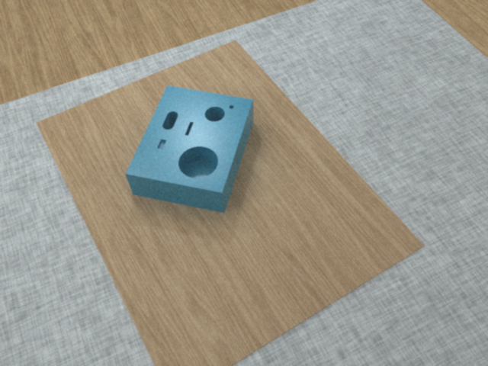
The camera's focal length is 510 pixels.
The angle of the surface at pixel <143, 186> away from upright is 0 degrees.
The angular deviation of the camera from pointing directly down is 35 degrees.
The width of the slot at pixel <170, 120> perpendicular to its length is 1.6 centimeters.
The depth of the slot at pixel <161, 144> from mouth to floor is 0.5 centimeters.
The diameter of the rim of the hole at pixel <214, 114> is 2.9 centimeters.
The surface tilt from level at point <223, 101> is 0 degrees.
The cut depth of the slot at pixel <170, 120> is 2.7 centimeters.
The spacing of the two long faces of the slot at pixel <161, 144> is 0.8 centimeters.
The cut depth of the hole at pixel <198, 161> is 3.1 centimeters.
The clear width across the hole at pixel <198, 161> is 5.3 centimeters.
